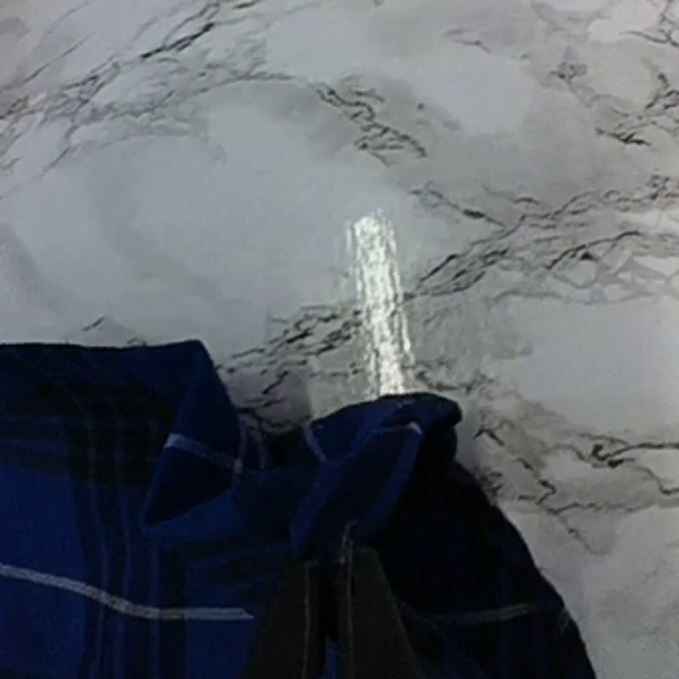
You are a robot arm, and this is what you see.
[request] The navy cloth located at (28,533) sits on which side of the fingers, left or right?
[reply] left
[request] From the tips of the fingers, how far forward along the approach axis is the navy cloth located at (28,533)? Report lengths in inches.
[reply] 2.8
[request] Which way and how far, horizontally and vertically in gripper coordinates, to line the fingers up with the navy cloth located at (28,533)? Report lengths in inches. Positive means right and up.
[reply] [-3.4, -3.0]
